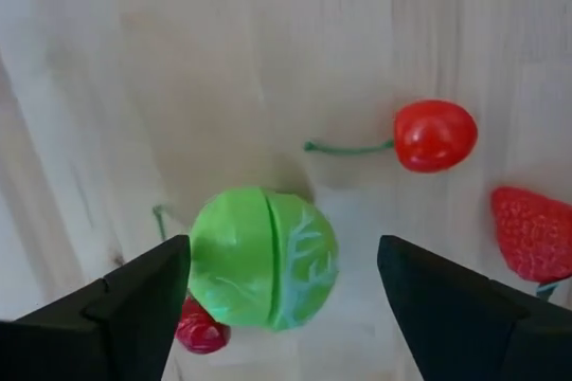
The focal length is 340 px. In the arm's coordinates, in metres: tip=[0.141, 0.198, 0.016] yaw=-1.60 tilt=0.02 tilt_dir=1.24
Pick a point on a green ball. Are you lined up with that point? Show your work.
Green ball: pixel (264, 270)
Where the gripper would land: (292, 253)
Gap right in the picture ~ -0.009 m
Gap up in the picture ~ 0.001 m
Picture right, in the arm's axes = (cos(yaw), sin(yaw)) = (cos(-1.60), sin(-1.60)) = (-0.029, -1.000)
Picture up, in the arm's axes = (-sin(yaw), cos(yaw)) = (1.000, -0.029)
Move = gap right * picture right + gap up * picture up = -0.009 * (-0.029, -1.000) + 0.001 * (1.000, -0.029) = (0.001, 0.009) m
Target = tip + move = (0.141, 0.198) + (0.001, 0.009) = (0.142, 0.207) m
Length of the move = sqrt(0.001**2 + 0.009**2) = 0.009 m
Lined up (within 0.02 m)? 0.009 < 0.02, so yes
